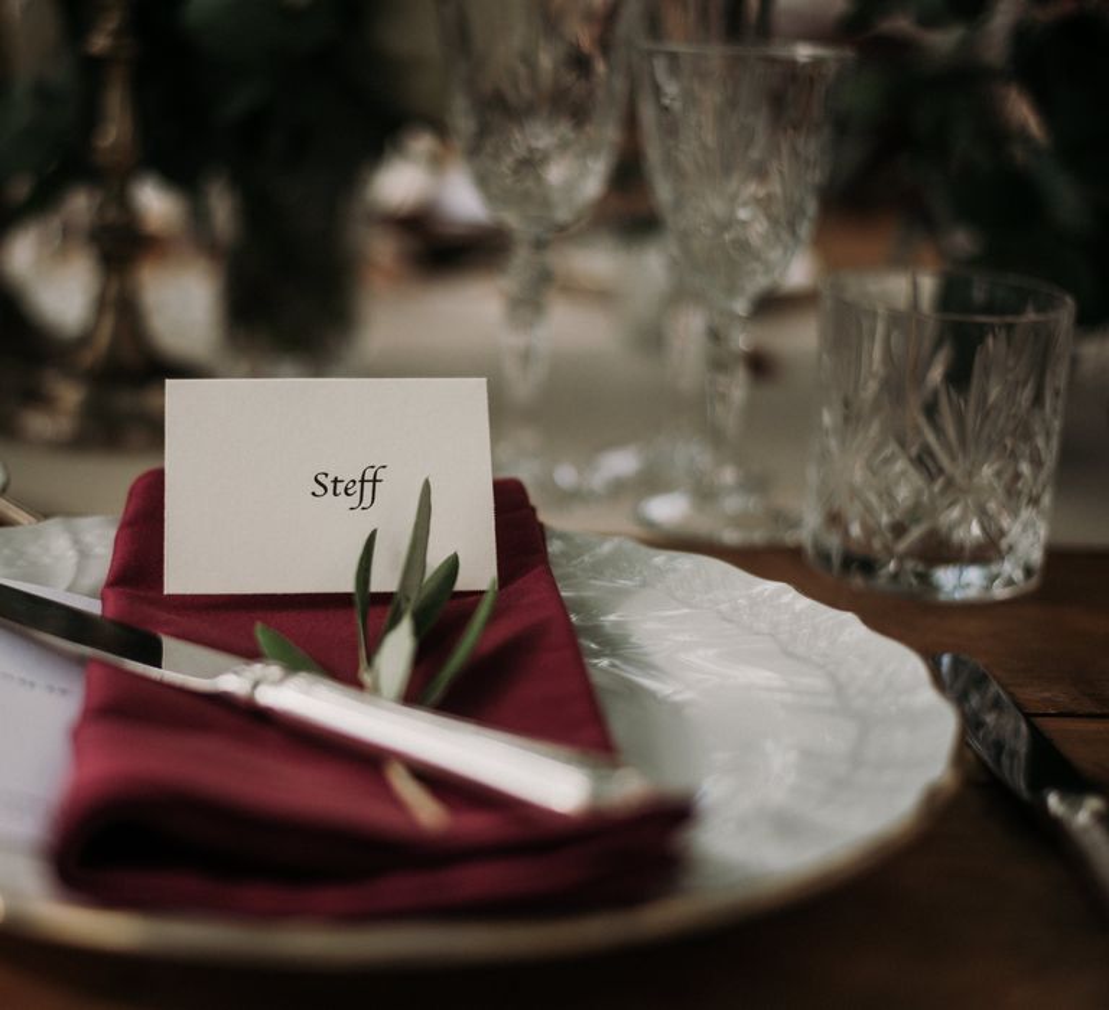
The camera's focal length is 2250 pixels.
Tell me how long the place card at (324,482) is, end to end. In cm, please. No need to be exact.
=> 9 cm
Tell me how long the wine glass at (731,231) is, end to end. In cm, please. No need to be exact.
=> 17 cm
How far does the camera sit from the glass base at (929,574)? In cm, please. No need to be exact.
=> 70 cm
